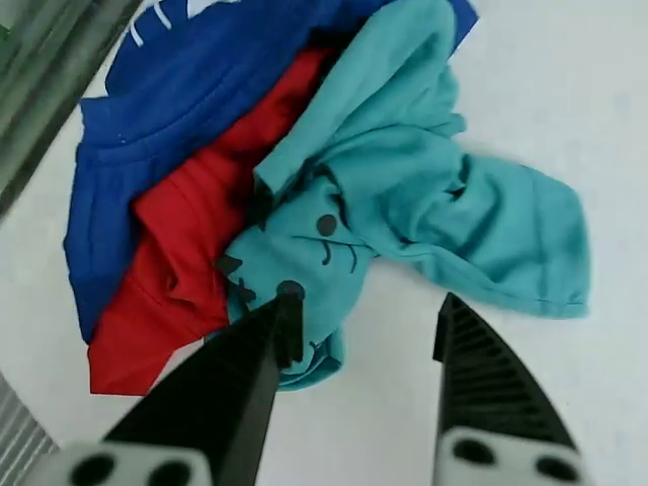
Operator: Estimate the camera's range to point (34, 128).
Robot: I'd estimate 30.8 centimetres.
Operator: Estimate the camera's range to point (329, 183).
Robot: I'd estimate 18.9 centimetres.
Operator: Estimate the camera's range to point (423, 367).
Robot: I'd estimate 21.4 centimetres.
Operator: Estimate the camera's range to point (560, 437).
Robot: I'd estimate 7.9 centimetres.
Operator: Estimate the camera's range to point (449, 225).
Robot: I'd estimate 20.3 centimetres.
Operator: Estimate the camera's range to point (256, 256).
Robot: I'd estimate 18.8 centimetres.
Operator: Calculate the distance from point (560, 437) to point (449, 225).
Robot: Around 13.2 centimetres, point to point.
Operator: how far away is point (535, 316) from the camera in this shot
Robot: Its depth is about 20.1 centimetres.
